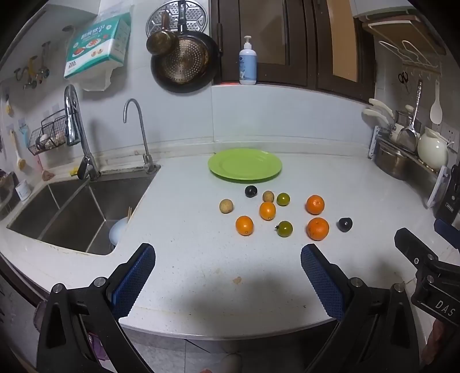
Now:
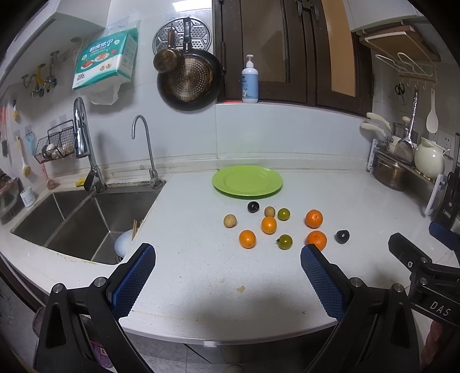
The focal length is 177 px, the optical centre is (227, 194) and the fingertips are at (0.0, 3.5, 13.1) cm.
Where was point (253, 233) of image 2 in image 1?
[251, 219]
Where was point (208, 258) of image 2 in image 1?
[203, 246]
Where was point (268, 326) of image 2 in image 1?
[265, 322]
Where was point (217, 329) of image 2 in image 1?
[211, 324]
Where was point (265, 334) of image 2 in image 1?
[262, 329]
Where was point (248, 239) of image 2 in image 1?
[245, 226]
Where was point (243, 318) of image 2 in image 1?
[239, 312]
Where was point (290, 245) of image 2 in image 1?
[290, 232]
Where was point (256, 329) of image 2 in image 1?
[253, 324]
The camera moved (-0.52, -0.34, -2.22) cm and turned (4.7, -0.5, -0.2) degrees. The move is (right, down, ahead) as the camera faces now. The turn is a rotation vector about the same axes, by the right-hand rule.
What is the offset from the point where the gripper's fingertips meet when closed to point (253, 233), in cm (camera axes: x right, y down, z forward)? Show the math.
Same point in image 1: (251, 219)
Lens distortion: small
Without the rotation = (251, 219) rotated by (-4.7, 0.5, 0.2) degrees = (253, 234)
Shift in y = 234 - 233 = 1 px, too small to triangulate
Depth: about 32.3 cm
Right of the camera: about 4.8 cm
Down from the camera: about 7.3 cm
From the fingertips = (right, down, depth) - fingertips = (4.8, 7.3, 32.3) - (0.0, 3.5, 13.1) = (4.8, 3.8, 19.2) cm
If I closed now, would that point be between the fingertips? no
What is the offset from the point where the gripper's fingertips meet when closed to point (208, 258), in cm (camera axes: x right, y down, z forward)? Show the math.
Same point in image 1: (203, 246)
Lens distortion: small
Without the rotation = (203, 246) rotated by (-4.7, 0.5, 0.2) degrees = (204, 262)
Shift in x = 204 - 208 = -4 px, too small to triangulate
Depth: about 30.1 cm
Right of the camera: about -3.4 cm
Down from the camera: about 11.4 cm
From the fingertips = (right, down, depth) - fingertips = (-3.4, 11.4, 30.1) - (0.0, 3.5, 13.1) = (-3.4, 7.9, 17.0) cm
If I closed now, would that point be between the fingertips? no
